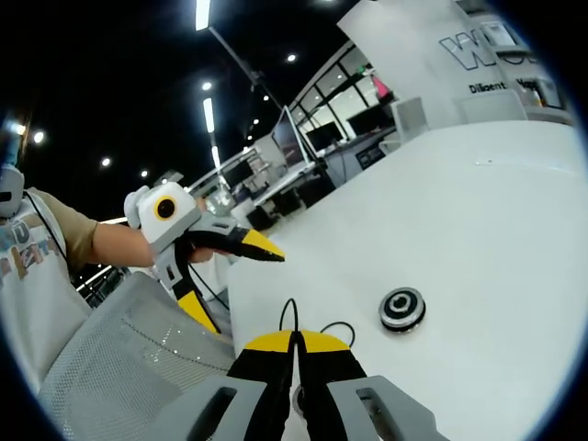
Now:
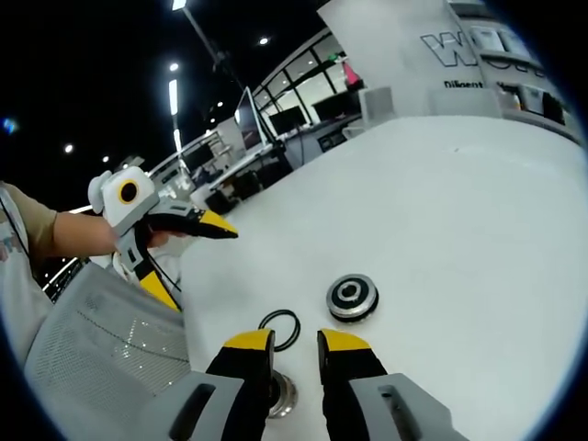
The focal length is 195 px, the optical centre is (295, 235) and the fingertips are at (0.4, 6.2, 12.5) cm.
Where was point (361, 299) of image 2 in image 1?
[410, 310]
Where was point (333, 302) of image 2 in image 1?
[386, 313]
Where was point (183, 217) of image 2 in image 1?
[225, 235]
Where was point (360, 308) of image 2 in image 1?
[409, 318]
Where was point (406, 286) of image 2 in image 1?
[449, 298]
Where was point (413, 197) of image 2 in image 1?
[453, 212]
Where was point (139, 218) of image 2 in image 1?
[179, 234]
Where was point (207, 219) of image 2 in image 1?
[250, 239]
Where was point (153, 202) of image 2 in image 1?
[194, 219]
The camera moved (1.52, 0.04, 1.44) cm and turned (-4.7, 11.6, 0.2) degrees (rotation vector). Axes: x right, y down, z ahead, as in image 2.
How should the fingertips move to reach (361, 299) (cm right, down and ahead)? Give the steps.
Match in image 1: (410, 310)
Lens distortion: too large to triangulate
Depth by eye: about 13.7 cm
Right of the camera: about 5.0 cm
Down from the camera: about 4.9 cm
Offset = (right, down, depth) - fingertips = (5.0, 4.9, 13.7) - (0.4, 6.2, 12.5) = (4.6, -1.3, 1.2) cm
Would the fingertips close on that exact spot? maybe
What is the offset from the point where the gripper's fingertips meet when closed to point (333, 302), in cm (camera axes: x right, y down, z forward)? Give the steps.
Match in image 1: (386, 313)
Lens distortion: too large to triangulate
Depth by eye: about 14.6 cm
Right of the camera: about 3.0 cm
Down from the camera: about 5.4 cm
Offset = (right, down, depth) - fingertips = (3.0, 5.4, 14.6) - (0.4, 6.2, 12.5) = (2.6, -0.8, 2.1) cm
Would the fingertips close on that exact spot? no
